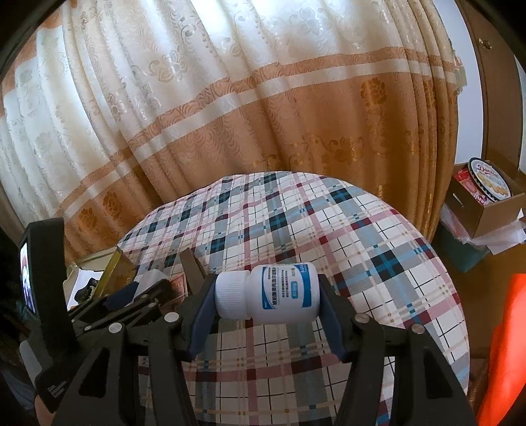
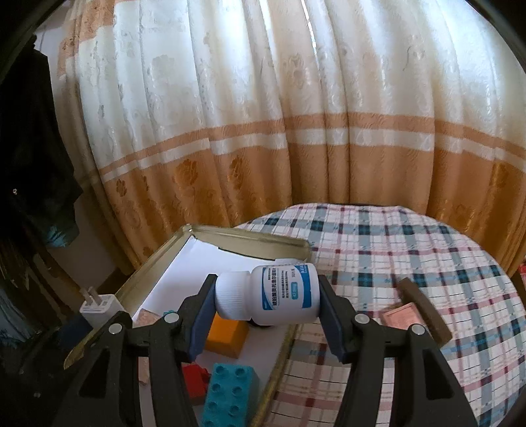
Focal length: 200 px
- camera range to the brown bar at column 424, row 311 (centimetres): 14.9
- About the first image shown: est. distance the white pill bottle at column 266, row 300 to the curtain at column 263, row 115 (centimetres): 39.7
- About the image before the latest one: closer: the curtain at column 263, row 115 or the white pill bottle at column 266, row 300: white pill bottle
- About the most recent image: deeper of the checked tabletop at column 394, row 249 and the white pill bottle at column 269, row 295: checked tabletop
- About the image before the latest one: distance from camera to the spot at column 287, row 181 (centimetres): 29.1
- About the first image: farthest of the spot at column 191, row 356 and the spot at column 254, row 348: spot at column 254, row 348
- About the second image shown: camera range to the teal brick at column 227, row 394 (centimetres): 10.5
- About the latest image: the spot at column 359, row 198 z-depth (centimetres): 40.0
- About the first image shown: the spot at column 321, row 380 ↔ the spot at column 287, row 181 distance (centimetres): 25.4
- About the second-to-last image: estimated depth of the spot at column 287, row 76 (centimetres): 37.2
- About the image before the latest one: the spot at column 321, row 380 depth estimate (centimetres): 9.9
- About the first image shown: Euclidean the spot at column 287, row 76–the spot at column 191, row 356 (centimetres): 50.9
